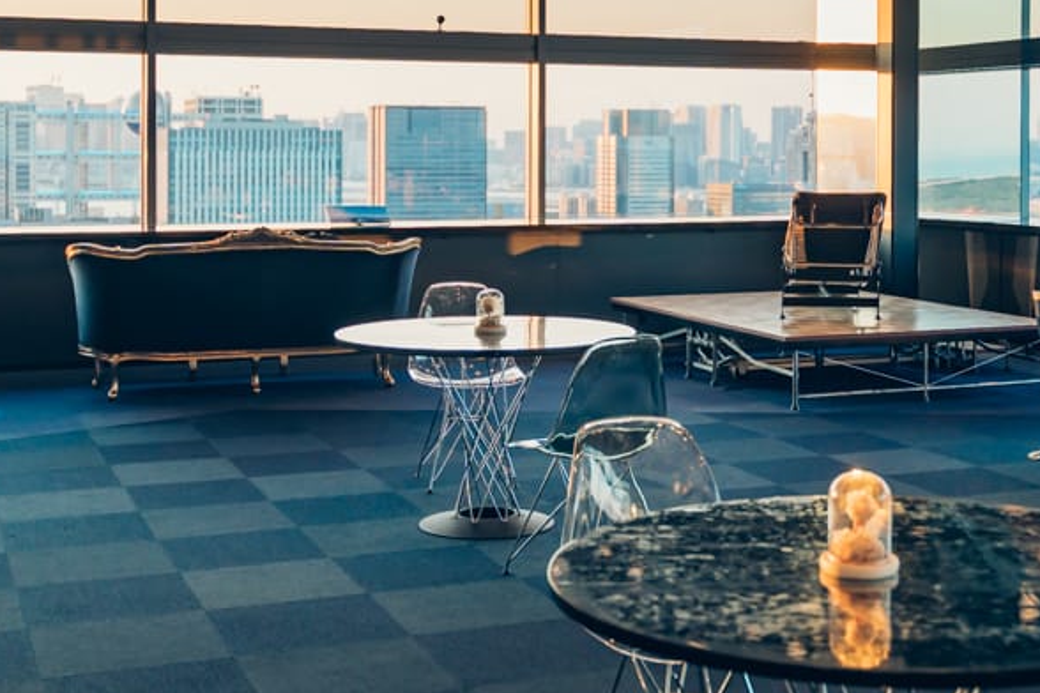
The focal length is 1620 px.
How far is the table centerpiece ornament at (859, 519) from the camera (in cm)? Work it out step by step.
Edges: (859, 468), (859, 581)
Physical size ≈ 19.1 cm
Apparent size = 581 - 468 = 113 px
Distance from the camera = focal length × physical size / apparent size = 1620 × 19.1 / 113 = 273.8 cm
